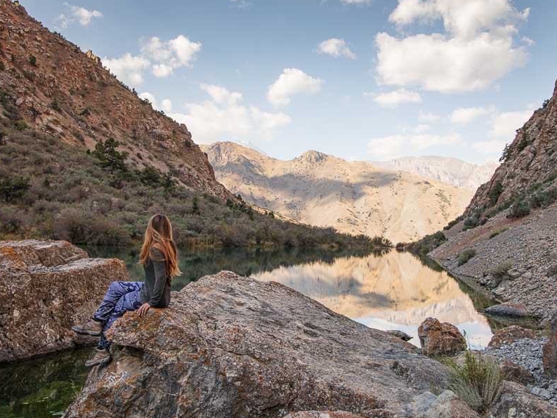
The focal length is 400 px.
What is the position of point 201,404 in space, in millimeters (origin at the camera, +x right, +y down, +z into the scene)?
(-872, 2245, 4645)

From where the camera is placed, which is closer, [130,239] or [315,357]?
[315,357]

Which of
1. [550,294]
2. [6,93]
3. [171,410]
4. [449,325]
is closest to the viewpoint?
[171,410]

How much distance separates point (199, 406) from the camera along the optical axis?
15.2 ft

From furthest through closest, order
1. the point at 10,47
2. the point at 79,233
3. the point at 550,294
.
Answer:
1. the point at 10,47
2. the point at 79,233
3. the point at 550,294

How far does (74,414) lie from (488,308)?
1330cm

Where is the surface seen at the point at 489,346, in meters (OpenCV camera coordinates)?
(4.89, 3.19, 8.93)

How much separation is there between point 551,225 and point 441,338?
14.8m

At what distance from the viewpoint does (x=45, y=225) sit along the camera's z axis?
25.1 meters

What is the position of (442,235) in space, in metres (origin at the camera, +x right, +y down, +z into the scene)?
(20.40, 3.33, 48.44)

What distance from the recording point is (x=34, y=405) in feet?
21.4

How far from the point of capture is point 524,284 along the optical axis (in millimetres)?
14806

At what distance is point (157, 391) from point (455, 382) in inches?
165

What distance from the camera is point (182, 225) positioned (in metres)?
38.6

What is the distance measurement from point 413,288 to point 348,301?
5.67 m

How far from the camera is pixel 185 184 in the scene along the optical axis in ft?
196

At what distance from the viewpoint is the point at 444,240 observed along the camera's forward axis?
45217 mm

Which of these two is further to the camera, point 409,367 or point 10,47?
point 10,47

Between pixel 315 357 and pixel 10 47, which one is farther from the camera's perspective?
pixel 10 47

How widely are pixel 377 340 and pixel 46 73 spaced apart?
206ft

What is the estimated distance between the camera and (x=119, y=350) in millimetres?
5083

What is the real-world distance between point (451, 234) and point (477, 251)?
21.6 meters

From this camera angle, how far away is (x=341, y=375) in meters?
5.52
